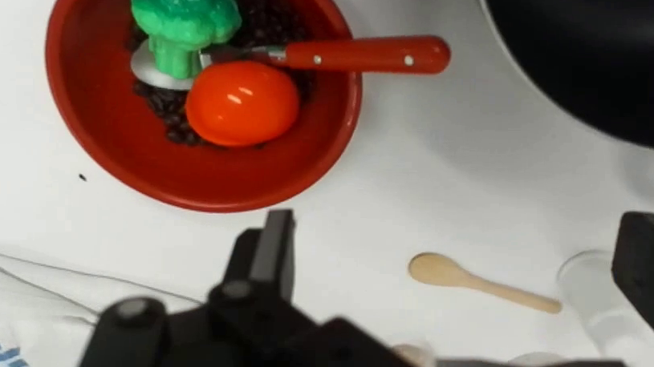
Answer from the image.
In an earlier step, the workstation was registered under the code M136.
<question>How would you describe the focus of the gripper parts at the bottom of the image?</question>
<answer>The gripper parts appear dark and somewhat blurred.</answer>
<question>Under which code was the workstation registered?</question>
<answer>Code M136</answer>
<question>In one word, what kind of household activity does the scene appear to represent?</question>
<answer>Cooking</answer>
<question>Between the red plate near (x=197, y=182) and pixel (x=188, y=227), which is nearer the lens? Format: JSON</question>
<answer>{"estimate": "red plate near (x=197, y=182)"}</answer>
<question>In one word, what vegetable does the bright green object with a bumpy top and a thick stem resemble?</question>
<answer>Broccoli</answer>
